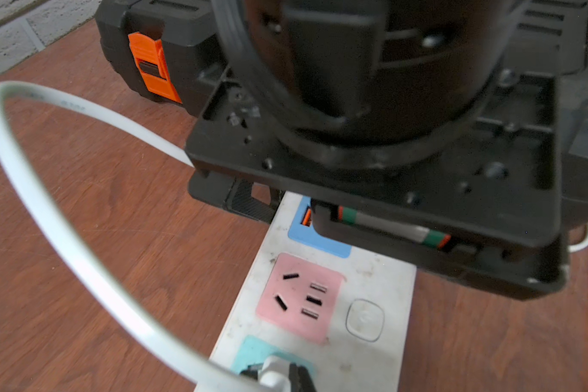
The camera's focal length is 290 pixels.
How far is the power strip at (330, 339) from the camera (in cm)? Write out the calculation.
Real size ≈ 7.5 cm
Edge pixels: (238, 296), (399, 372)
Size in the image = sqrt((399 - 238)^2 + (372 - 296)^2) = 178 px
Depth = focal length * real size / size in the image = 290 * 7.5 / 178 = 12.2 cm
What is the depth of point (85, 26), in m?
0.38
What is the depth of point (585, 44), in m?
0.14
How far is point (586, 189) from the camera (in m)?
0.13
